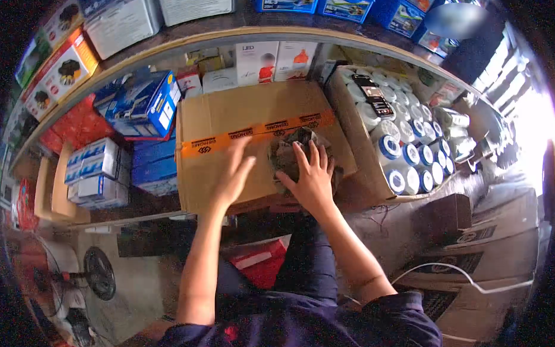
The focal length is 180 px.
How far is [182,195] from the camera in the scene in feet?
1.19

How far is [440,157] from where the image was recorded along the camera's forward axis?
0.41m

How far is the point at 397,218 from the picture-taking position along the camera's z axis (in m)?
1.10

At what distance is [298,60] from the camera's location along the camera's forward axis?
441mm

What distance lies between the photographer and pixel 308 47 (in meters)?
0.40

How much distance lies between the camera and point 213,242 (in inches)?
11.77

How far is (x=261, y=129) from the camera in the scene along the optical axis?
467 millimetres

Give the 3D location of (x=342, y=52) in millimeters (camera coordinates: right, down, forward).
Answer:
(214, -400, 478)

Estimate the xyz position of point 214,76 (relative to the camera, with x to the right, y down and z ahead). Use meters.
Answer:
(-0.198, -0.308, 0.495)

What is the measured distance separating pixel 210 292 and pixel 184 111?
0.45m

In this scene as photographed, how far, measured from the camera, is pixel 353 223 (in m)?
1.06

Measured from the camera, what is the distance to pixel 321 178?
0.34 meters

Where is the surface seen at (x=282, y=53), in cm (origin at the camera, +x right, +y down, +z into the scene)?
(1.4, -31.5, 40.5)
